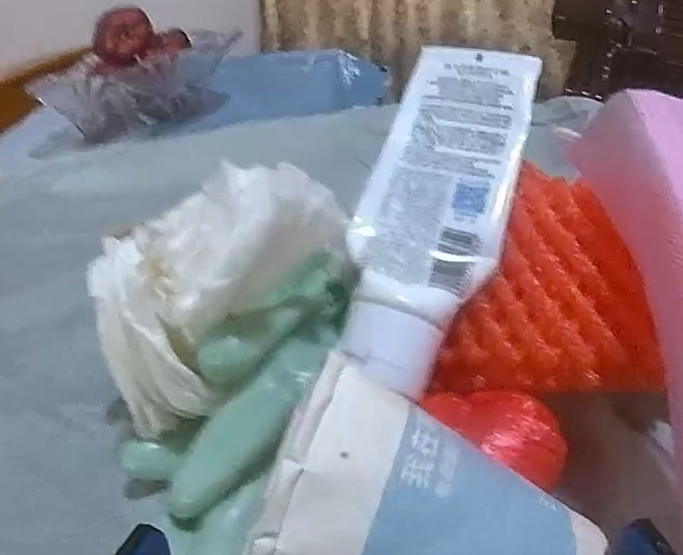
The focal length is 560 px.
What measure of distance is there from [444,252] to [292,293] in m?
0.046

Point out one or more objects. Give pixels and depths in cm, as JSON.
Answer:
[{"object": "red plastic bag", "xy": [501, 431], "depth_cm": 14.1}, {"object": "white tube", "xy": [447, 203], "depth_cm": 17.0}, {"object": "green glove", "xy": [237, 421], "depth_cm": 14.9}]

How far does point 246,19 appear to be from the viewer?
230.6 cm

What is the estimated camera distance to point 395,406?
10.7 cm

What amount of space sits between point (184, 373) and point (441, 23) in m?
2.171

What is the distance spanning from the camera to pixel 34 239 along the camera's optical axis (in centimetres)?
37.4

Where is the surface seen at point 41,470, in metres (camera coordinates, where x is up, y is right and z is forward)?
(-0.071, -0.120, 0.187)

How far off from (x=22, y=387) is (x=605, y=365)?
0.245 m

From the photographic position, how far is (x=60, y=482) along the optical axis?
0.597 ft

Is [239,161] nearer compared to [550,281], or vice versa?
[550,281]

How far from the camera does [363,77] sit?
3.181 ft

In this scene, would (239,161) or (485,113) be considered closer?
(485,113)

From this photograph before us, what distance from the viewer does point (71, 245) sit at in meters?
0.356

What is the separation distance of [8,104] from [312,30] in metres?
1.484

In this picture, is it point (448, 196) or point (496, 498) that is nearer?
point (496, 498)

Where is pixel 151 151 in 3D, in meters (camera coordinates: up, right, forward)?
(0.114, -0.166, 0.460)

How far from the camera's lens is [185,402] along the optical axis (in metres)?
0.155

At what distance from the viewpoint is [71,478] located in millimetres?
183
